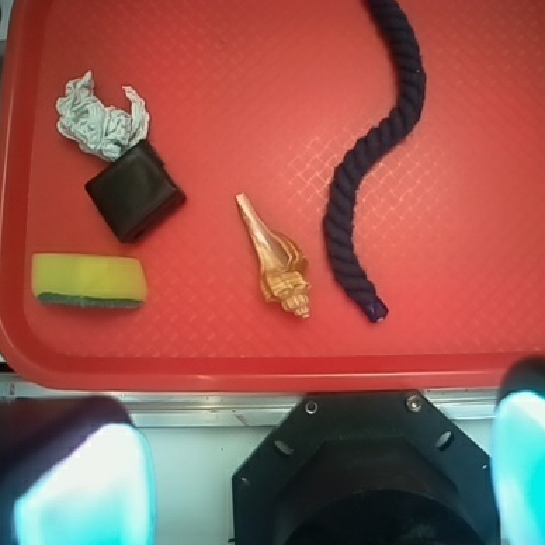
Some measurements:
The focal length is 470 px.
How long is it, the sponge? 6.4 centimetres.
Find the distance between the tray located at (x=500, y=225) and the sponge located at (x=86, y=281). 24.7 centimetres.
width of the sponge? 2.9 centimetres.
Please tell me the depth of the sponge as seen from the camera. 24.8 centimetres.
